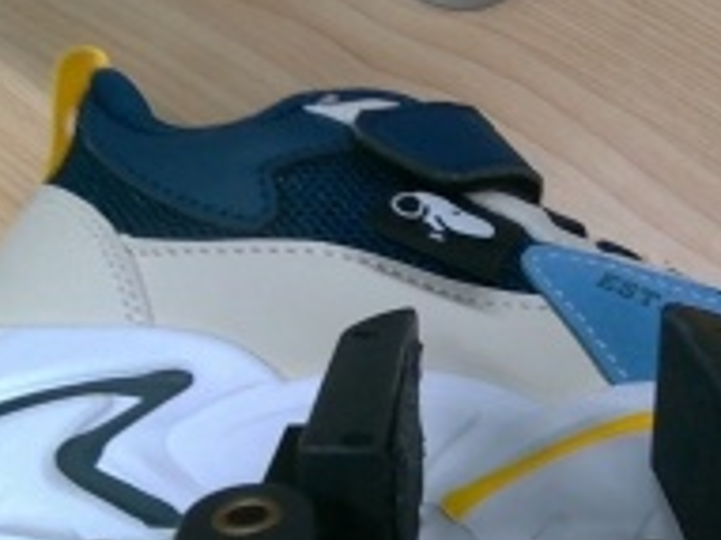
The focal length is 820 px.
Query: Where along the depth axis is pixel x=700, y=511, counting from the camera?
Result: 8.3 centimeters.
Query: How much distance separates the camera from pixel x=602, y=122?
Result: 23.3 centimeters.
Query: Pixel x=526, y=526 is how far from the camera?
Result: 11.5 centimeters.
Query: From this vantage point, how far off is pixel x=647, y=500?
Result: 11.4 centimeters.
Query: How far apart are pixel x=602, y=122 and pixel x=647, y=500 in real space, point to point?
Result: 14.5 centimeters.
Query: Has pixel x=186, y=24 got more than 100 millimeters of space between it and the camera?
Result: Yes.
